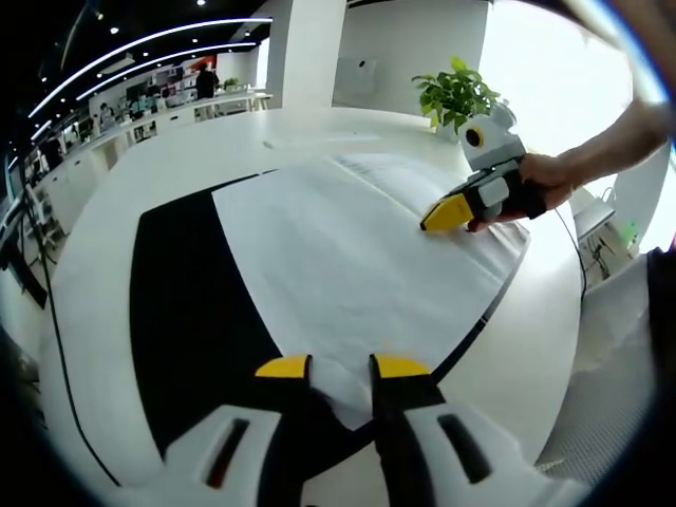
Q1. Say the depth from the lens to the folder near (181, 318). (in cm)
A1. 13

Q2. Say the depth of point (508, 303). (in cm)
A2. 17

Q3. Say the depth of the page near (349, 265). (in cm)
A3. 18

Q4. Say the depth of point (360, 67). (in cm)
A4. 234

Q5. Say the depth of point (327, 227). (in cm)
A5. 21

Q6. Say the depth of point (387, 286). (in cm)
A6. 16

